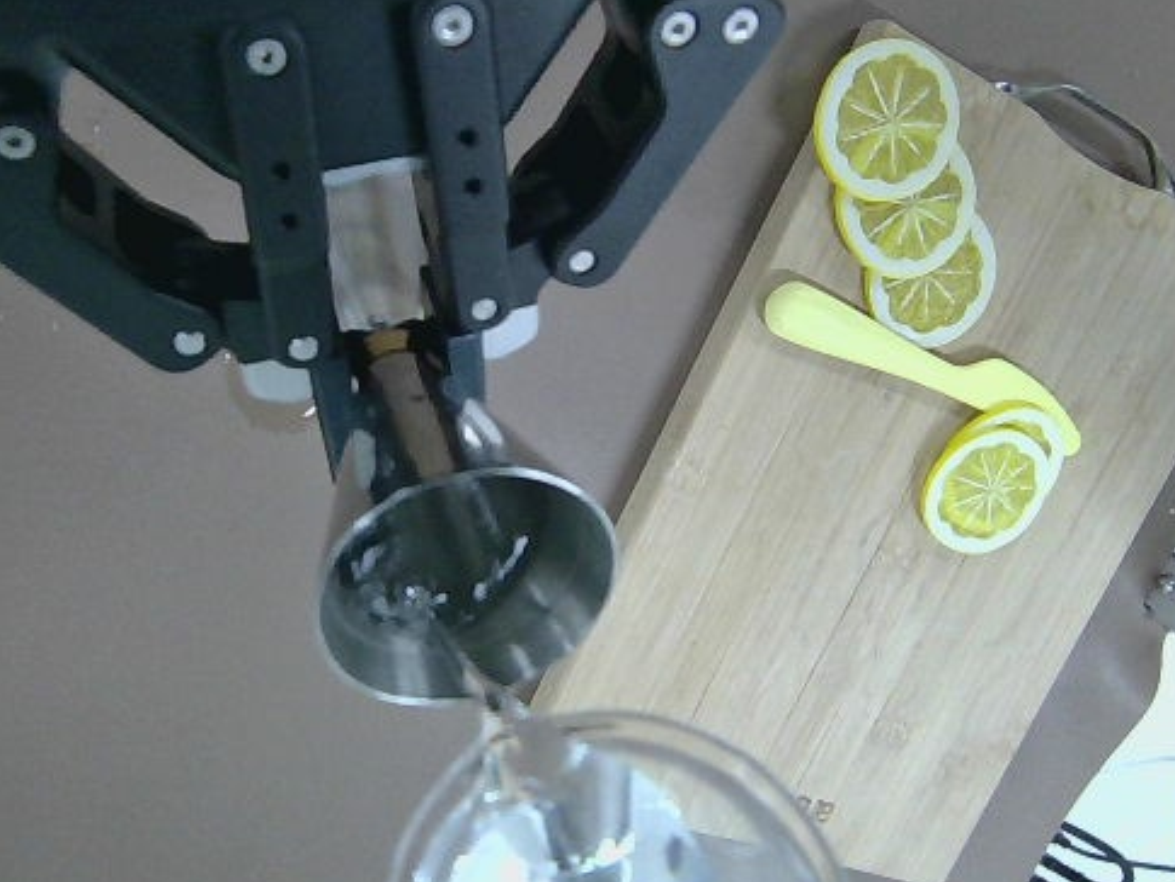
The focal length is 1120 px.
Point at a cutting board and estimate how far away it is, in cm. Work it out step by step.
Pixel: (786, 614)
Opposite edges: (744, 746), (1074, 153)
Size in the image = √((1074 − 744)² + (746 − 153)²) = 679 px
Real size ≈ 28.0 cm
Distance from the camera = focal length × real size ÷ size in the image = 1120 × 28.0 ÷ 679 = 46.2 cm
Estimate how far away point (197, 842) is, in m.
0.440
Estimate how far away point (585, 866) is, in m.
0.128
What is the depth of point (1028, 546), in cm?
49.7
